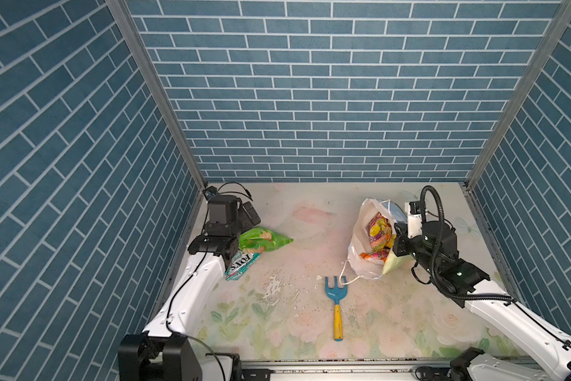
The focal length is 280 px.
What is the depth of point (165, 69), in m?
0.91
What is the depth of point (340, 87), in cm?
95.2
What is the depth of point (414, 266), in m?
0.71
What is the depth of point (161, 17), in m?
0.80
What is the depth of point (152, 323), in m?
0.43
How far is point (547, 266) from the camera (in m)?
0.85
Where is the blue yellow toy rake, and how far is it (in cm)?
(337, 293), 90.3 cm
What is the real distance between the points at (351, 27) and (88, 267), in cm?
92.9
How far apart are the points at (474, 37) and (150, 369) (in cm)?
111.2
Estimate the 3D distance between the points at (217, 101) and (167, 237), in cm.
51.9
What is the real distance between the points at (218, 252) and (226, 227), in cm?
8.2
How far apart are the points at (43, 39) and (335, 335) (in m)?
0.97
